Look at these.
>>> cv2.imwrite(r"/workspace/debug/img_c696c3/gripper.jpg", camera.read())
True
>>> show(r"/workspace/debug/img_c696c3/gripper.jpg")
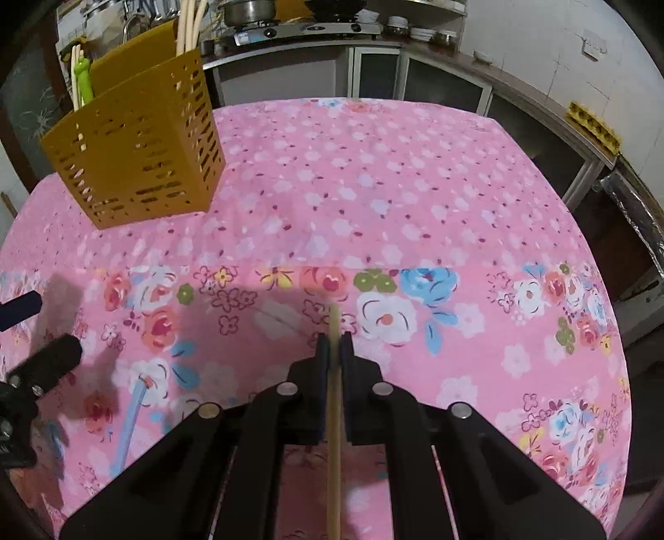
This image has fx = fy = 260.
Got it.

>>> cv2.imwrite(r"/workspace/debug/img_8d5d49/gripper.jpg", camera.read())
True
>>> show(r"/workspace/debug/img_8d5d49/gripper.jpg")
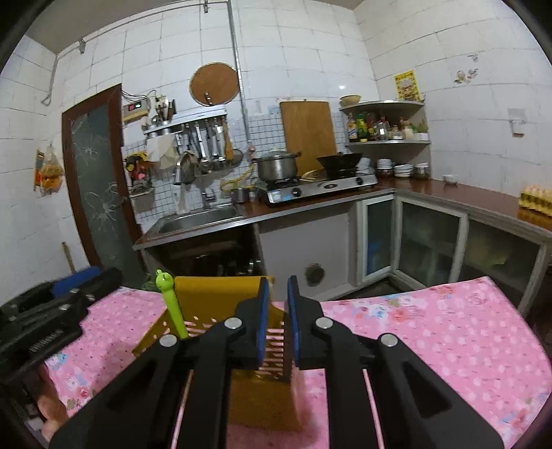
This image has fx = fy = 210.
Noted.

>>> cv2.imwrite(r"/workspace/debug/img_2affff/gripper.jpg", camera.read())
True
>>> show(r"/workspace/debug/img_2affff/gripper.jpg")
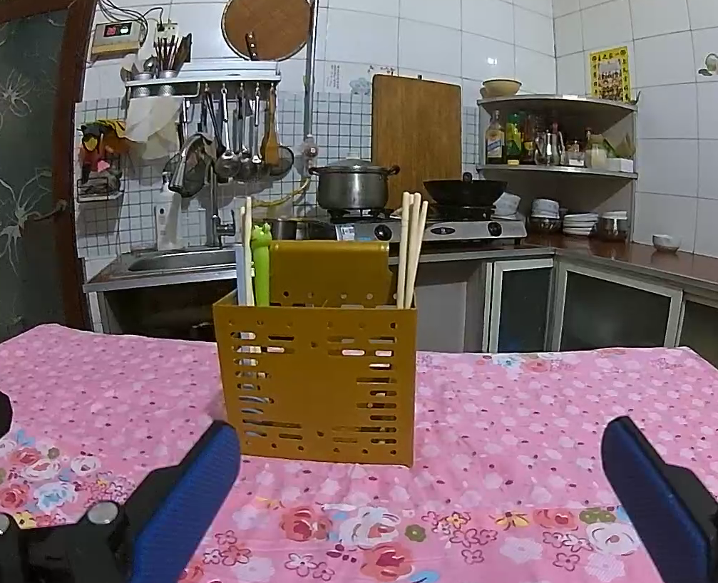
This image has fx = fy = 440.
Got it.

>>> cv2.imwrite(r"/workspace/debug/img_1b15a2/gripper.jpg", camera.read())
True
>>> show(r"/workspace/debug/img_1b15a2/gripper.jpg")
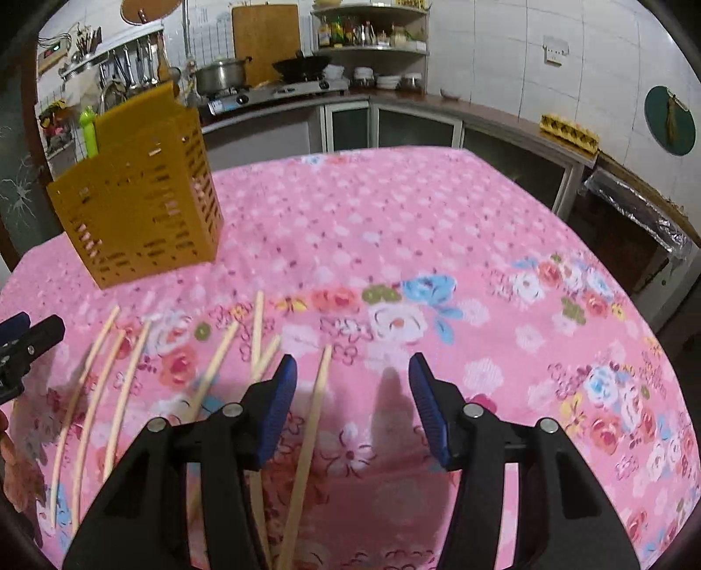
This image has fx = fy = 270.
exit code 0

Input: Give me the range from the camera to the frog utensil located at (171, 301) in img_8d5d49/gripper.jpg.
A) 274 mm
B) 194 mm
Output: B
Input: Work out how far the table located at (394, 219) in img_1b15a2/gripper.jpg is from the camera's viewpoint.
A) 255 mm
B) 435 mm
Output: A
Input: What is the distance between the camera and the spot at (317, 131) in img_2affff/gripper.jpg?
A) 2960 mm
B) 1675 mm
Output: B
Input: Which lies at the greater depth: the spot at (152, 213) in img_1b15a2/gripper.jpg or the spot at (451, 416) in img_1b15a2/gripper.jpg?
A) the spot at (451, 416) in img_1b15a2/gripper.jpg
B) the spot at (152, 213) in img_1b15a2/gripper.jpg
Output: B
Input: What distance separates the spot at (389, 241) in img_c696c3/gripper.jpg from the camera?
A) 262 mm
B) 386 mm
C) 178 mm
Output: C
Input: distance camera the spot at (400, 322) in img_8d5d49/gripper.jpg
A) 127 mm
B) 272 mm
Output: B
